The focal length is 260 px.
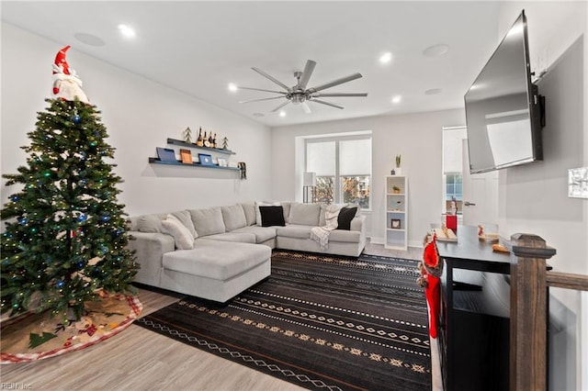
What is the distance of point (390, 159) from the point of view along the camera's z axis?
5488 millimetres

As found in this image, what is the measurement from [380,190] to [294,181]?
81.9 inches

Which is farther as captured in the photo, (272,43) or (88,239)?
(272,43)

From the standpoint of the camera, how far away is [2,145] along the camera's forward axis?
2340 millimetres

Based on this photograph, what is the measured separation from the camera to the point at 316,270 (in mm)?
3768

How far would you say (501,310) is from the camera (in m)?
1.39

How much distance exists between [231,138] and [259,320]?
12.7 feet

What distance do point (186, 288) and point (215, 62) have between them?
104 inches

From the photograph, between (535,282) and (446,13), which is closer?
(535,282)

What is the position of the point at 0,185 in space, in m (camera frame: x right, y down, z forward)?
(-2.63, -0.09, 2.32)

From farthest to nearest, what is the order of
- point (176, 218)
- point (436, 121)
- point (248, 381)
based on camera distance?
point (436, 121), point (176, 218), point (248, 381)

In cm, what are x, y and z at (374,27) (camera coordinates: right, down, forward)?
(76, -159, 245)

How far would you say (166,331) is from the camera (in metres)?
2.16

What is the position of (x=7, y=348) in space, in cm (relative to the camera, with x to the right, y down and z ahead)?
(-211, 113, 191)

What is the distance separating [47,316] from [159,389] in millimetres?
1630

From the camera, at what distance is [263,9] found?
2195mm

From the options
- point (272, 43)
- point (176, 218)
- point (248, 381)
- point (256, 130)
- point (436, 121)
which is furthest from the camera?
point (256, 130)

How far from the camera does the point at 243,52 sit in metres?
2.91

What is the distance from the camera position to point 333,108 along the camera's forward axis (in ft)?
16.3

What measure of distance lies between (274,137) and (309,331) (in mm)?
5237

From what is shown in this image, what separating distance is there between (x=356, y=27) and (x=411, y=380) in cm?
288

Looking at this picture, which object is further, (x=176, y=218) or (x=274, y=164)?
(x=274, y=164)

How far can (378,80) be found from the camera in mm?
3637
